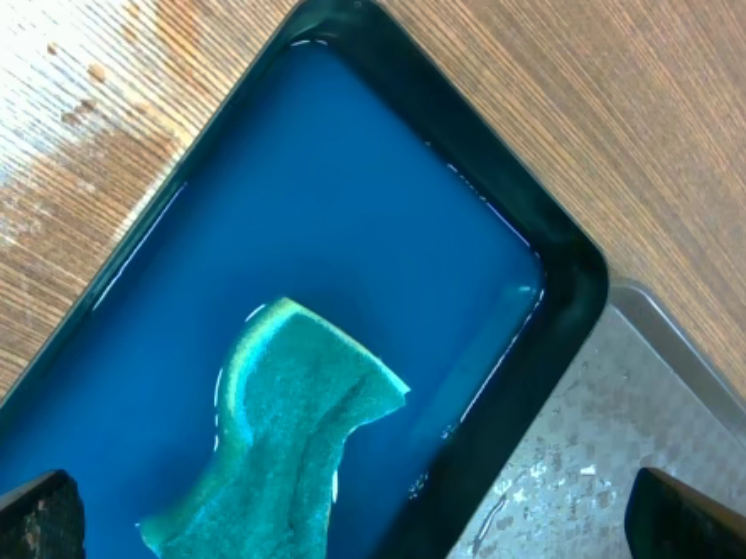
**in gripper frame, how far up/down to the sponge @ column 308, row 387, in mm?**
Down by 50 millimeters.

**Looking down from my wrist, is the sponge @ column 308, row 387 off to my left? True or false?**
True.

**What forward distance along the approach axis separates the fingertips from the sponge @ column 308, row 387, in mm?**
About 106 millimeters.

